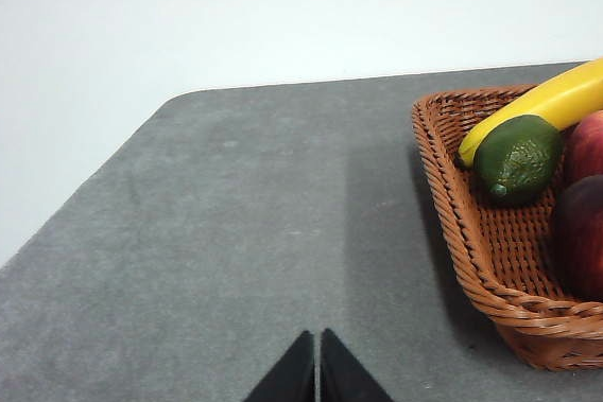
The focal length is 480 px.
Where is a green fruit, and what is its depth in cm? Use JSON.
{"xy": [516, 159], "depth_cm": 33.1}
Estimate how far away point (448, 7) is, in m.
0.65
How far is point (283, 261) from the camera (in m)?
0.35
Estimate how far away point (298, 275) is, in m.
0.33
